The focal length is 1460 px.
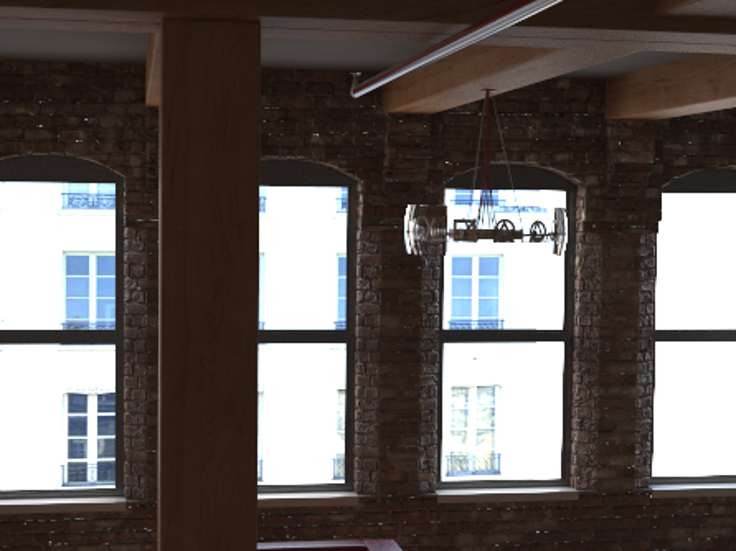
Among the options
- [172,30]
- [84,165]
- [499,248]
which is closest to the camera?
[172,30]

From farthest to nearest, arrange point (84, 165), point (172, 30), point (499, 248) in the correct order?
point (84, 165)
point (499, 248)
point (172, 30)

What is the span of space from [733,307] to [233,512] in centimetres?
624

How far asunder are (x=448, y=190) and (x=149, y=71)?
2.99m

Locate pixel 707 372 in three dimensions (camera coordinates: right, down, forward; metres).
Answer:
(2.31, 0.66, 9.88)

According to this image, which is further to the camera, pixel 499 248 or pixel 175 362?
pixel 499 248

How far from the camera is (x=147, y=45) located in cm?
777

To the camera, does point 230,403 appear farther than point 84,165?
No

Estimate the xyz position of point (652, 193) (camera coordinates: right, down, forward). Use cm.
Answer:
(187, -53, 954)

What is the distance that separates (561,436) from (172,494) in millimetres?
5686

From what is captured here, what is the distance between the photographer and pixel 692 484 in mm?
9868

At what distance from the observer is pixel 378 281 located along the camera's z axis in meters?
9.33

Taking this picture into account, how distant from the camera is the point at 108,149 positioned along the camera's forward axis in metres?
8.97

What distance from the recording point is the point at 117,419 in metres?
9.26

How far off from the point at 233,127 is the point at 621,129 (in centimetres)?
535

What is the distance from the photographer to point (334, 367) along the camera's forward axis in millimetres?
9471

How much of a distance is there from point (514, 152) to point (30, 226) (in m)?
3.08

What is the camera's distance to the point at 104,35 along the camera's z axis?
7.49 m

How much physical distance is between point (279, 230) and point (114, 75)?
1414 mm

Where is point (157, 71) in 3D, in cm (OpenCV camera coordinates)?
(-93, -90, 652)

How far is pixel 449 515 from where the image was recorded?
9466mm

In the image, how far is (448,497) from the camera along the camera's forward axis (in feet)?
31.0
